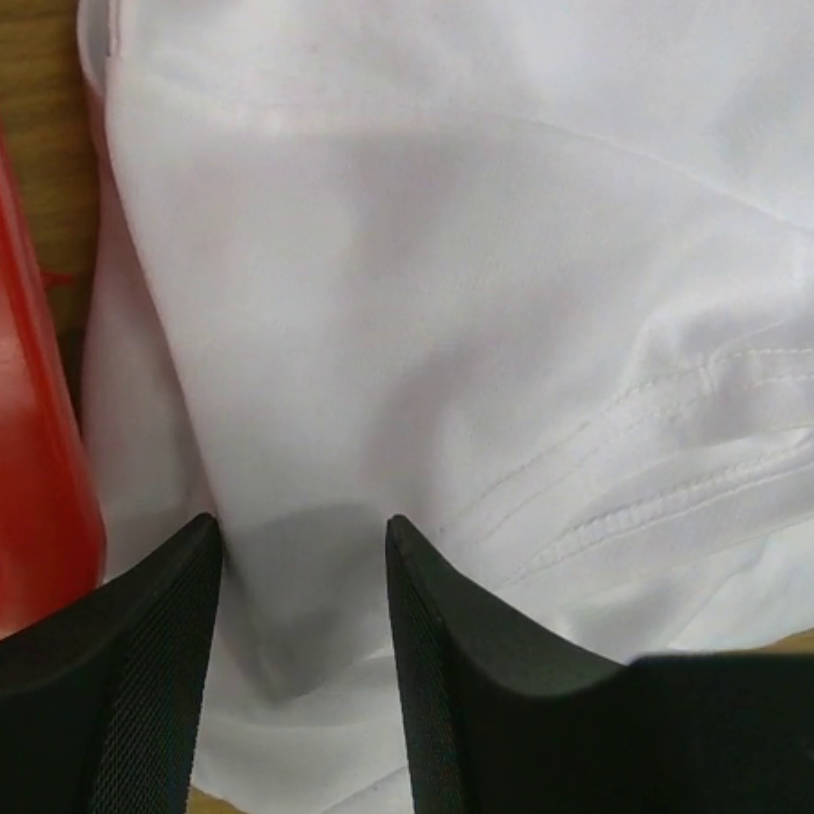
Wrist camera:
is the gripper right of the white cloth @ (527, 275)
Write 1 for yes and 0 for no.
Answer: 0
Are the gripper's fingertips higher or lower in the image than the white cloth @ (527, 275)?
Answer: lower
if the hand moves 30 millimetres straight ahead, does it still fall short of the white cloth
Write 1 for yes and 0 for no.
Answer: 1
